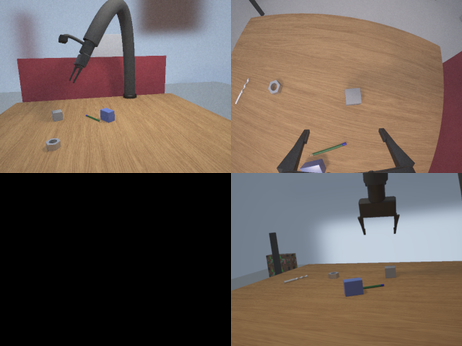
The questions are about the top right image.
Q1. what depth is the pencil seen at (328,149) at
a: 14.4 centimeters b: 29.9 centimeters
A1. b: 29.9 centimeters

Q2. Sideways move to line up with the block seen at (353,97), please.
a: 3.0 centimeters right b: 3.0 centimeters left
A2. a: 3.0 centimeters right

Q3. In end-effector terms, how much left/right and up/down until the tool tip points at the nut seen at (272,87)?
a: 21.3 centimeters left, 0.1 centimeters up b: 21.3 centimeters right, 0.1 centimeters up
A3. a: 21.3 centimeters left, 0.1 centimeters up

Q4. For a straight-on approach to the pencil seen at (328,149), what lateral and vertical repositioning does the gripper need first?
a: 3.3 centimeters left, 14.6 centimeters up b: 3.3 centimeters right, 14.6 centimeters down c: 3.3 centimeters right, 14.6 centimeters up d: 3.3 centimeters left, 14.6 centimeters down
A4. d: 3.3 centimeters left, 14.6 centimeters down

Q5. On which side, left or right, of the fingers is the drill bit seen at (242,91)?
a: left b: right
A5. a: left

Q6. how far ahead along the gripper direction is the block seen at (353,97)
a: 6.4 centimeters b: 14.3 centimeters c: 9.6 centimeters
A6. b: 14.3 centimeters

